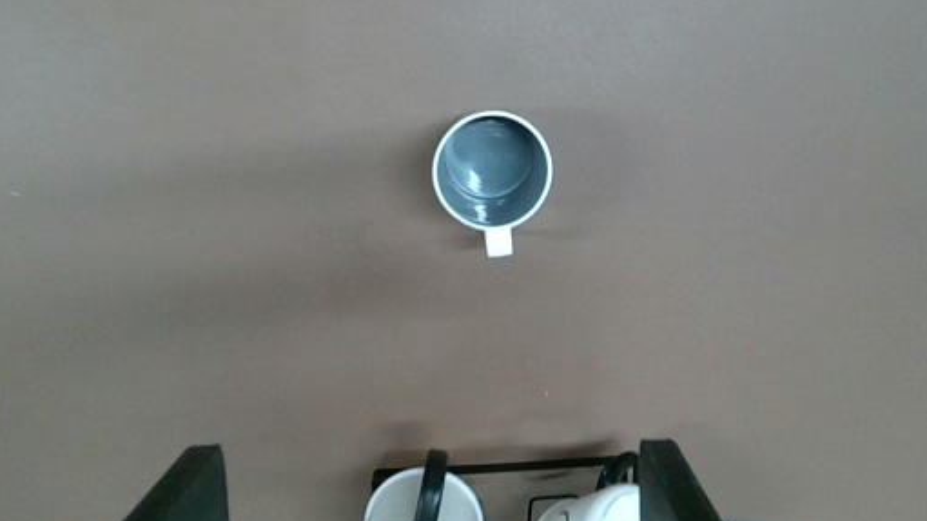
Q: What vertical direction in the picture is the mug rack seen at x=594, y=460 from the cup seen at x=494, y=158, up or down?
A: down
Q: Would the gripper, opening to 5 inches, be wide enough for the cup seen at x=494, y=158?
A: yes
